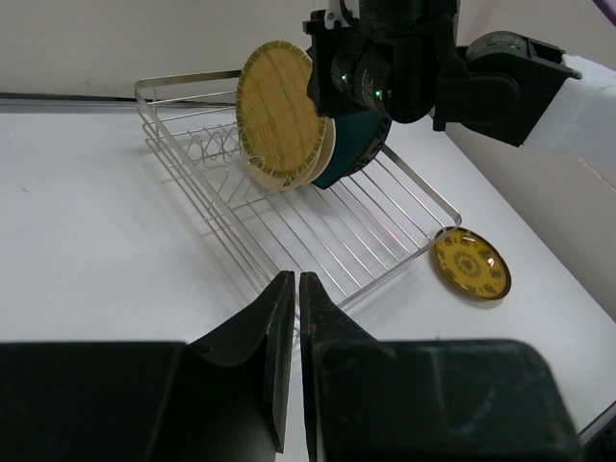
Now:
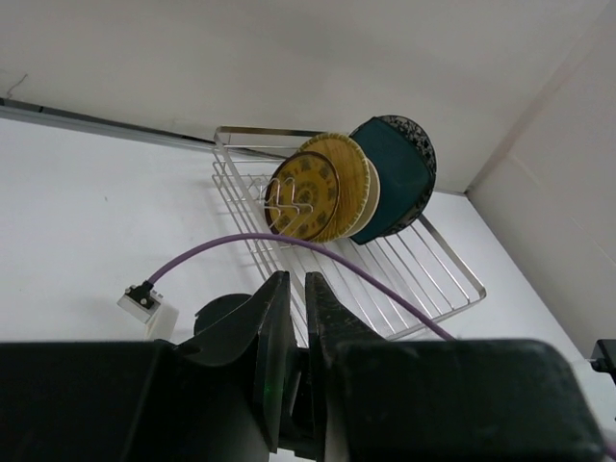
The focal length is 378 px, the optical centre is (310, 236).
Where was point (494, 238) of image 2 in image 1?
[461, 156]
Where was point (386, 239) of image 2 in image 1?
[351, 177]
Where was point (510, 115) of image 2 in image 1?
[465, 17]
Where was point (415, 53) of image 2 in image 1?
out of view
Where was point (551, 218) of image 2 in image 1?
hidden
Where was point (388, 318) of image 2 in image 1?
[361, 259]
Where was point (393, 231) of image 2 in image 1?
[356, 168]
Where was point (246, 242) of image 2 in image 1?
[198, 209]
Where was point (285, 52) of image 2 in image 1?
out of view
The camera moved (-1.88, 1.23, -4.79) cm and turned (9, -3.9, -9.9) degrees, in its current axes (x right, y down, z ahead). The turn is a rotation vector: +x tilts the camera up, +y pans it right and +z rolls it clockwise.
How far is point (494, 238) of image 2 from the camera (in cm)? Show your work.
Match in image 1: (461, 156)
Lens distortion: small
Without the rotation = (461, 156) rotated by (-9, 3.9, 9.9) degrees = (496, 244)
Shift in y = 244 − 238 = 6 px, too small to triangulate
Estimated depth ≈ 93.4 cm
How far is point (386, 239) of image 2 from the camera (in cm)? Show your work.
Match in image 1: (351, 177)
Lens distortion: small
Without the rotation = (351, 177) rotated by (-9, 3.9, 9.9) degrees = (381, 246)
Shift in y = 246 − 239 = 7 px, too small to triangulate
Estimated depth ≈ 73.8 cm
